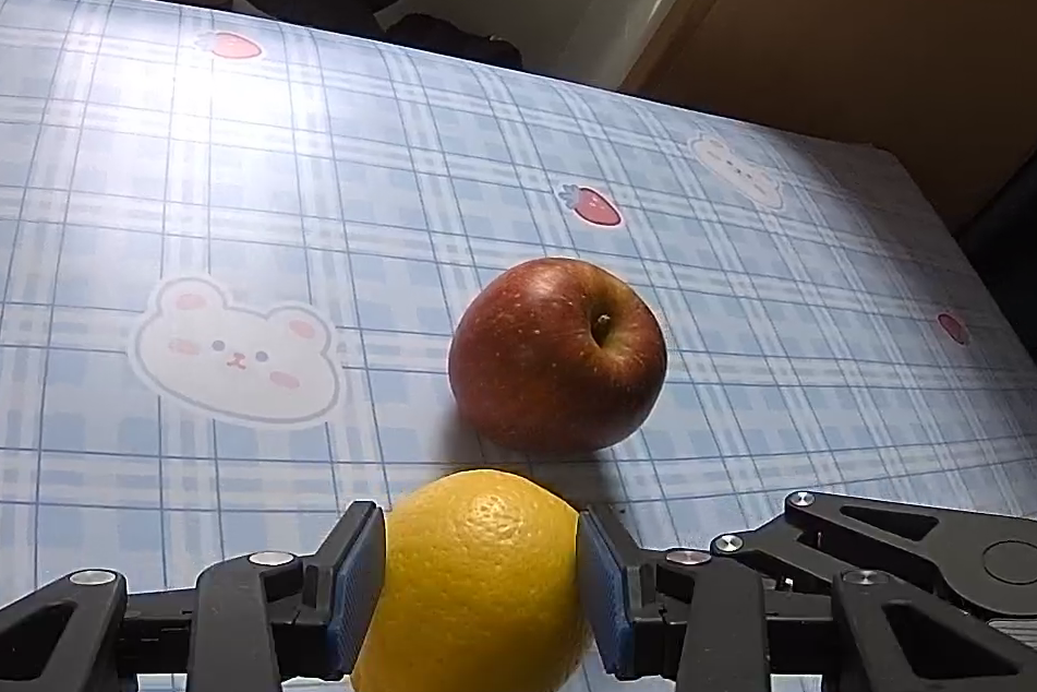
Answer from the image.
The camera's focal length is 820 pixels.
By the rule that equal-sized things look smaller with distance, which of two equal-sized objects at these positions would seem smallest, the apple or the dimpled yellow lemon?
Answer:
the apple
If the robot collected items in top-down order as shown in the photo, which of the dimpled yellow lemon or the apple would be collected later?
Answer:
the dimpled yellow lemon
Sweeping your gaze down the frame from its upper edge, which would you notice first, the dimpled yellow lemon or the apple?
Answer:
the apple
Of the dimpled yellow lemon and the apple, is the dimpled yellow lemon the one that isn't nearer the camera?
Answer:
no
